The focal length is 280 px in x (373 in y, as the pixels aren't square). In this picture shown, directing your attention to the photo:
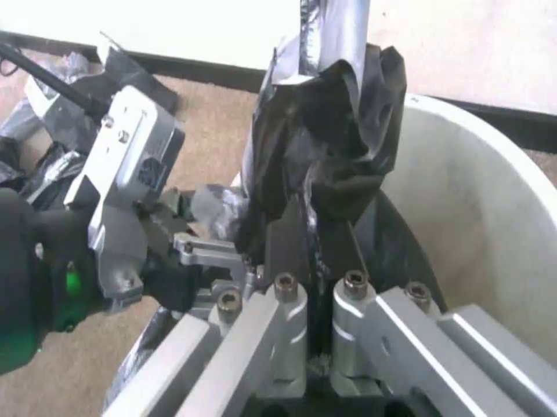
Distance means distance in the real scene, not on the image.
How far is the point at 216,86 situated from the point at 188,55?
0.088 metres

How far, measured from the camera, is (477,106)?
1.582 feet

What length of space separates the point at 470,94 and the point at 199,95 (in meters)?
0.601

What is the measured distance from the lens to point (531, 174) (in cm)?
19.4

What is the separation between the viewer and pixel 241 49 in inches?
24.94

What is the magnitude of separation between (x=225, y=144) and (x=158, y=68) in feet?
1.046

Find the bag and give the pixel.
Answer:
(325, 150)

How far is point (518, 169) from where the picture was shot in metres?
0.198

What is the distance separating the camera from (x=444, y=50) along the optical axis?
1.480ft

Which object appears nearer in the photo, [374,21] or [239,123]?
[374,21]

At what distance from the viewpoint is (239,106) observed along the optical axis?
0.694m

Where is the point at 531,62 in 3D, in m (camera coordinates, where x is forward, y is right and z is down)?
(0.408, 0.369, -0.160)

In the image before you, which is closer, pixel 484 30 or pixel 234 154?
pixel 484 30

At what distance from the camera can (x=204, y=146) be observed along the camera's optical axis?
2.210ft

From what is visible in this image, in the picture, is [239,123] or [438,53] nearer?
[438,53]

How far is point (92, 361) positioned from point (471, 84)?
77.0 cm

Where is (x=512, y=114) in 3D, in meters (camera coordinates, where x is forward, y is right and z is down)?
(0.460, 0.384, -0.116)

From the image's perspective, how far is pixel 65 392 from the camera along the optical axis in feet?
1.688
